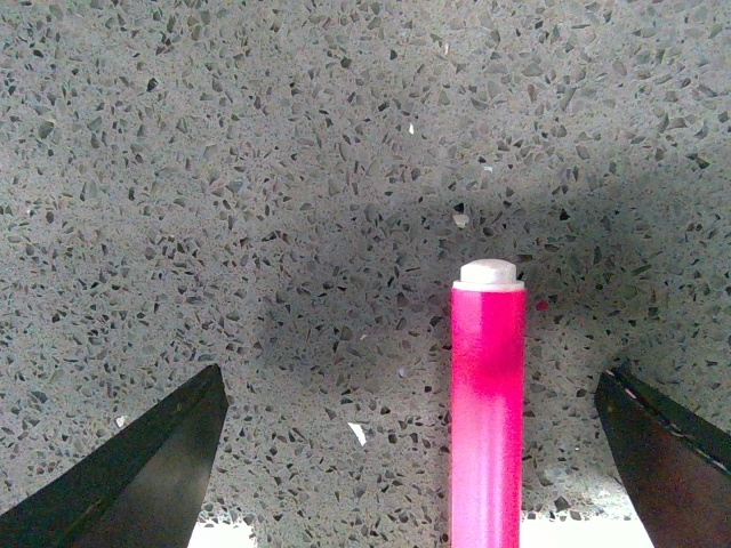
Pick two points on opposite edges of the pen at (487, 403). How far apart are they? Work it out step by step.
True size: about 1.5 cm
Edges: (451, 403), (523, 404)
Size in the image = sqrt((523 - 451)^2 + (404 - 403)^2) = 72 px
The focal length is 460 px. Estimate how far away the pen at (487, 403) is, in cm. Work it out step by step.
Distance from the camera = focal length * true size / size in the image = 460 * 1.5 / 72 = 9.6 cm
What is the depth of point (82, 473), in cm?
6.6
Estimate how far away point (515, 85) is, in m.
0.10
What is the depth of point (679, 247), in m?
0.10
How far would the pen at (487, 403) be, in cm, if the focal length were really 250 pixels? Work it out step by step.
Distance from the camera = focal length * true size / size in the image = 250 * 1.5 / 72 = 5.2 cm
